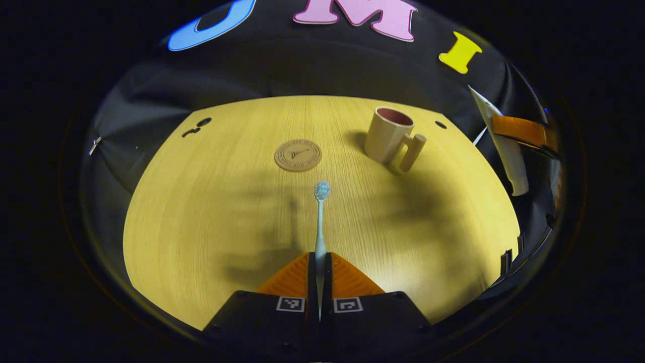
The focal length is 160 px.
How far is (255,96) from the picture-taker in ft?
1.460

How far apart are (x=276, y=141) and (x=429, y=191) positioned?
338mm

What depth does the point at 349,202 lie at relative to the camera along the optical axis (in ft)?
0.811

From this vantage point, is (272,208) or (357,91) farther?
(357,91)

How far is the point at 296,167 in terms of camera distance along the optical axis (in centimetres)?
28.1

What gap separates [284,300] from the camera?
0.063m

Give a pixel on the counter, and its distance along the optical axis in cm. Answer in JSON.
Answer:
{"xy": [202, 217], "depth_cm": 20.7}

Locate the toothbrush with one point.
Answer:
[319, 222]

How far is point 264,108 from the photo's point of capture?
42.5 cm

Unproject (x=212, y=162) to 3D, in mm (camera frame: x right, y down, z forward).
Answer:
(-229, -55, 279)

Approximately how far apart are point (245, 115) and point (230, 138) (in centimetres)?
12.6

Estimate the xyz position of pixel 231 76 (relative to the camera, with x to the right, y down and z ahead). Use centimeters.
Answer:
(-28.6, -39.4, 33.5)

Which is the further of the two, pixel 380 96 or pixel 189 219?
pixel 380 96

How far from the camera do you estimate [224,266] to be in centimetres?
16.8

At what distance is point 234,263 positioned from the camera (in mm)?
173

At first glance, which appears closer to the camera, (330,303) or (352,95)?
(330,303)

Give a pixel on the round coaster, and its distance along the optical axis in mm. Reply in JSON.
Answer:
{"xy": [298, 155], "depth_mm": 300}

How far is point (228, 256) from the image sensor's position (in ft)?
0.584

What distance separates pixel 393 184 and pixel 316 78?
44.0 cm

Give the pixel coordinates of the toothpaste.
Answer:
(504,146)

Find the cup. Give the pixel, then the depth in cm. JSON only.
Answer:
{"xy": [387, 142], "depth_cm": 25.8}

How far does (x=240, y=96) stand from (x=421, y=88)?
666mm
